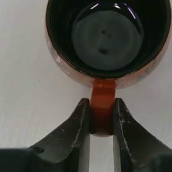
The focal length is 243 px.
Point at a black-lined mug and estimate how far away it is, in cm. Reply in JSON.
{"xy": [107, 25], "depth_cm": 17.9}
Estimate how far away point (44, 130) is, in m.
0.182
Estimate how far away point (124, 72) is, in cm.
13.3
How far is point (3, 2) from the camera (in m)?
0.193
